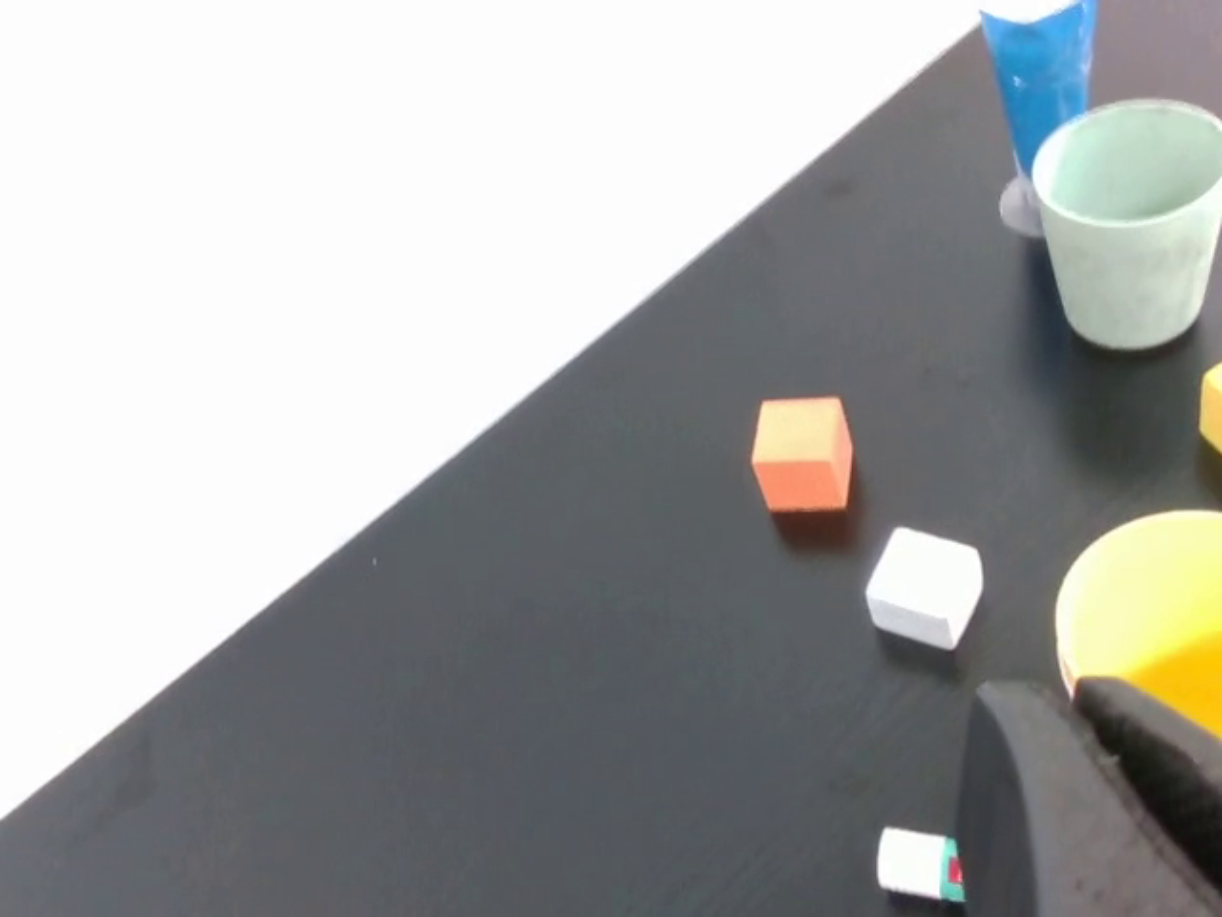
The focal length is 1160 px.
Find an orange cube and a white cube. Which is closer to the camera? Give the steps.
Orange cube: at (804, 447), depth ≈ 50.9 cm
White cube: at (927, 583), depth ≈ 45.8 cm
Comparison: 45.8 < 50.9
Closer: white cube
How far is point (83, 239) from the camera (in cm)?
48.7
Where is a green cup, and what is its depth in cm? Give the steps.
Pixel: (1127, 176)
Edge pixels: (1126, 102), (1126, 348)
Size in the image = 348 − 102 = 246 px
Physical size ≈ 10.8 cm
Depth = focal length × physical size / size in the image = 1160 × 10.8 / 246 = 50.9 cm
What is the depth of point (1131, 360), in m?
0.533
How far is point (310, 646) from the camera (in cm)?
59.2
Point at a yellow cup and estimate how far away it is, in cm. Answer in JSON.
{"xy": [1138, 602], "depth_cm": 36.2}
